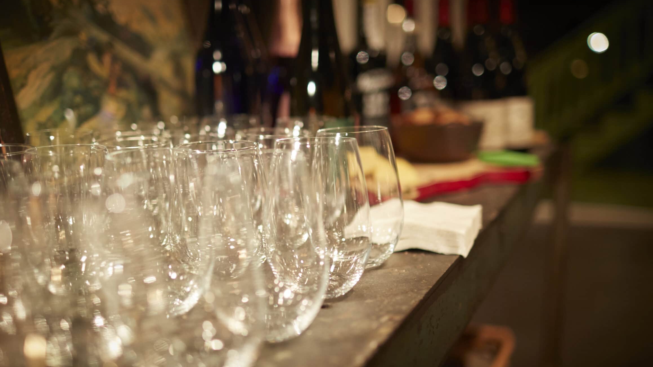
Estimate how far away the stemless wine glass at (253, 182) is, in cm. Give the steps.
Opposite edges: (259, 145), (259, 260)
Actual size ≈ 10.2 cm
Apparent size = 260 - 145 = 115 px
Focal length ≈ 530 px
Depth = focal length · actual size / apparent size = 530 · 10.2 / 115 = 47.0 cm
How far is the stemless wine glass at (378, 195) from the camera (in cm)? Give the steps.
Opposite edges: (333, 127), (383, 262)
Actual size ≈ 16.4 cm
Apparent size = √((383 - 333)² + (262 - 127)²) = 144 px
Depth = focal length · actual size / apparent size = 530 · 16.4 / 144 = 60.4 cm
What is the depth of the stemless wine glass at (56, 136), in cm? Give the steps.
Opposite edges: (25, 138), (94, 135)
Actual size ≈ 9.2 cm
Apparent size = √((94 - 25)² + (138 - 135)²) = 69 px
Depth = focal length · actual size / apparent size = 530 · 9.2 / 69 = 70.7 cm
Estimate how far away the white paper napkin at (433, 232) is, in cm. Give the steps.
Opposite edges: (403, 221), (481, 227)
Actual size ≈ 10.0 cm
Apparent size = √((481 - 403)² + (227 - 221)²) = 78 px
Depth = focal length · actual size / apparent size = 530 · 10.0 / 78 = 67.9 cm
